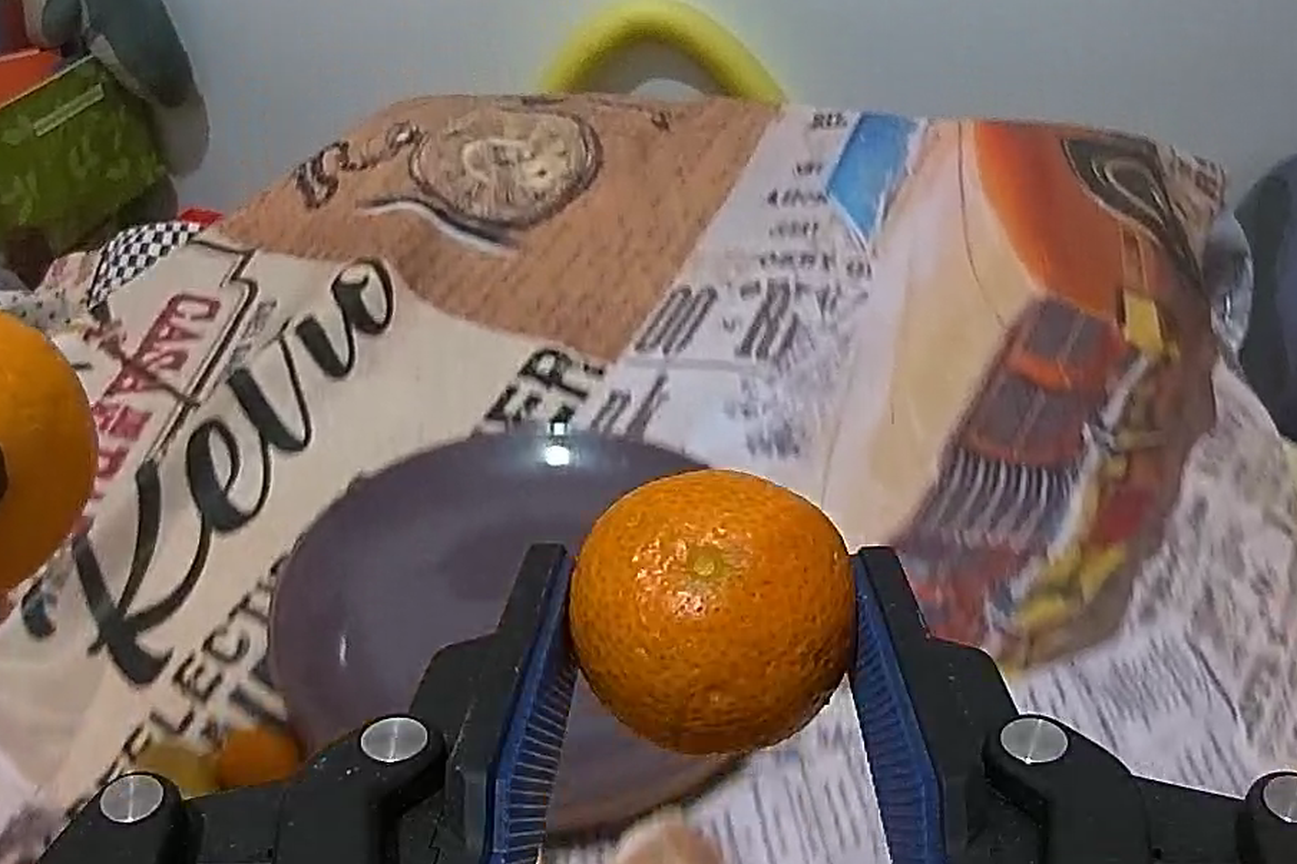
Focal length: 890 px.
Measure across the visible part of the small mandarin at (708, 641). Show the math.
Physical span ≈ 3.6 cm
Edge pixels: (695, 757), (728, 471)
Apparent span = √((728 - 695)² + (757 - 471)²) = 288 px
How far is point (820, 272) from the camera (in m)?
0.477
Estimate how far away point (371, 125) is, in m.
0.611
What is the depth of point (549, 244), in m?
0.528
